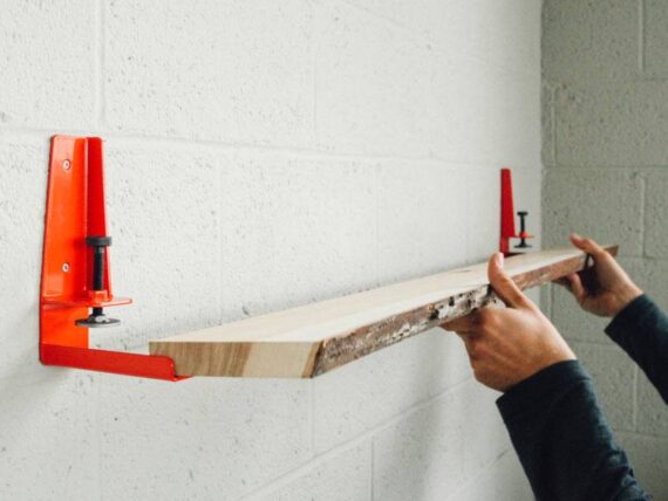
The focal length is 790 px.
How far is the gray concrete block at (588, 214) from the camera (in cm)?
197.8
